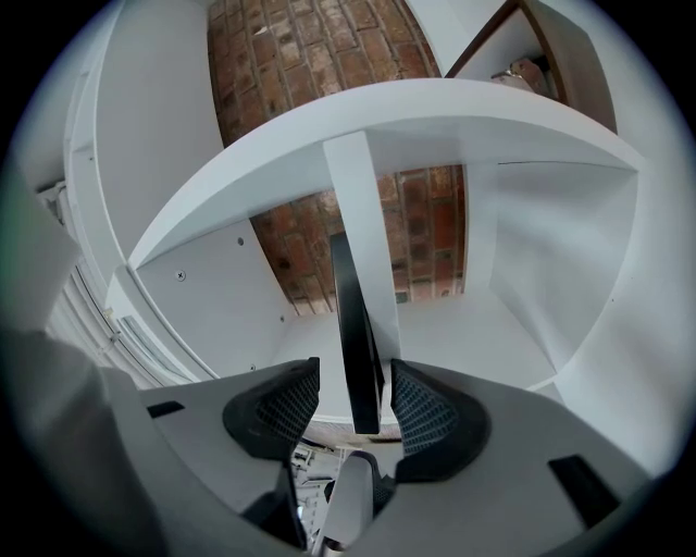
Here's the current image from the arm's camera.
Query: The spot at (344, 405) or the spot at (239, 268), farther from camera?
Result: The spot at (239, 268).
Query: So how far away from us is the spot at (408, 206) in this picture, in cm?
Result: 32 cm.
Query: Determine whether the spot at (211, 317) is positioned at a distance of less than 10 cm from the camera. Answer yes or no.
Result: No.
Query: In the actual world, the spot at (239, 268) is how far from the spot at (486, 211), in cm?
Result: 45 cm.
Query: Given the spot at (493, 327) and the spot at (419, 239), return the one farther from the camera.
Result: The spot at (419, 239).
